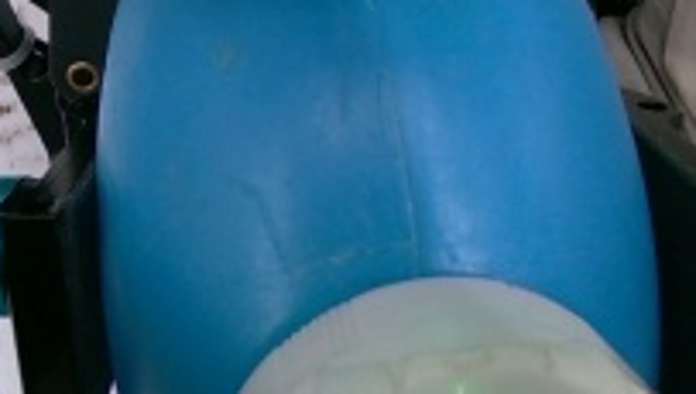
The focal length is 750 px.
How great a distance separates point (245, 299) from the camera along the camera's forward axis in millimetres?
71

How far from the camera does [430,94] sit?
73 millimetres

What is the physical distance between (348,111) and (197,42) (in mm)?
18

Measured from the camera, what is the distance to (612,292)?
3.14 inches

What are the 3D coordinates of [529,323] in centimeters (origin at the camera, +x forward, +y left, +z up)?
(6.3, -1.5, -1.0)

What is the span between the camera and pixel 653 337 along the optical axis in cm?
8.6

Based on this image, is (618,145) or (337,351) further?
(618,145)

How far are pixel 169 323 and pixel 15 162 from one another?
234 mm

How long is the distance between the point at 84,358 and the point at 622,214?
6.0cm

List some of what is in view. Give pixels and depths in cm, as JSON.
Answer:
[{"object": "bottle", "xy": [361, 104], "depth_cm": 7.2}]

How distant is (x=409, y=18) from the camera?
7.5 cm

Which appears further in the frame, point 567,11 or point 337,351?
point 567,11

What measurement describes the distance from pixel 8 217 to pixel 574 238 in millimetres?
56

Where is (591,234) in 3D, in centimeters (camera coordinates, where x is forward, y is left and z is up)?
(7.8, -2.5, -0.4)

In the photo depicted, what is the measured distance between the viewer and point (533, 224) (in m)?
0.07

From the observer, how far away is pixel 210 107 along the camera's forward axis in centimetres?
7.4

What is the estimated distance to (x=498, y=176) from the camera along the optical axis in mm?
74
